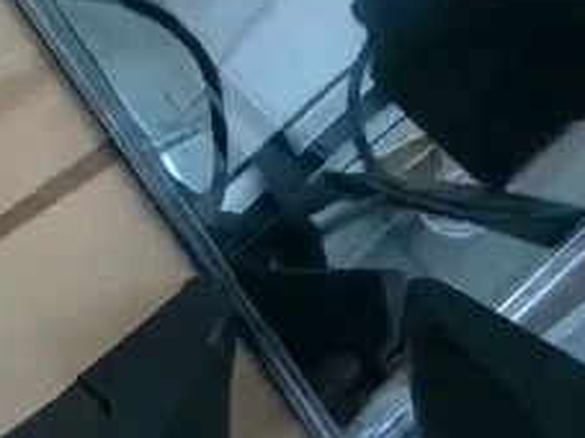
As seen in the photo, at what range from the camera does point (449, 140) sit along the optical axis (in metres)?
0.121

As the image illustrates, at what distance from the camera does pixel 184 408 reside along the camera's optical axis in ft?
0.236

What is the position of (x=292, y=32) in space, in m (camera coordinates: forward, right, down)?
(0.109, 0.000, -0.025)

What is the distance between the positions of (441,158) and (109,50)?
0.163 feet

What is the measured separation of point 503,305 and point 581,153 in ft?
0.089

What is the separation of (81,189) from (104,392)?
1.37 inches

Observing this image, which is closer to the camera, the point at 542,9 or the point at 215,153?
the point at 215,153

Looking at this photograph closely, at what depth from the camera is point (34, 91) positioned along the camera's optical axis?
0.321 feet

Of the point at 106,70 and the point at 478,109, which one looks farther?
the point at 478,109

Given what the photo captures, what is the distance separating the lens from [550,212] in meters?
0.130

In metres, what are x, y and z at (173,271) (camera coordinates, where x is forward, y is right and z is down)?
(0.107, -0.015, 0.007)

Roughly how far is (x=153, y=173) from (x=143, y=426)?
4.3cm

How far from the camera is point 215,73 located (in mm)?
105

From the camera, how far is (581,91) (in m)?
0.132

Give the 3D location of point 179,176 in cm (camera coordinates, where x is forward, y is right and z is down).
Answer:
(10.4, -1.4, -0.5)

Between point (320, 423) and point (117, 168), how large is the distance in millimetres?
44

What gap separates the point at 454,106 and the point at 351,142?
0.018m

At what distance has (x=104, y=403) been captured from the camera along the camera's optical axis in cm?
7.2

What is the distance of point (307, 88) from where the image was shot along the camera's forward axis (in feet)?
0.362

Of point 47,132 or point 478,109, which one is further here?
point 478,109

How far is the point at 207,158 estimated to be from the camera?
4.14 inches
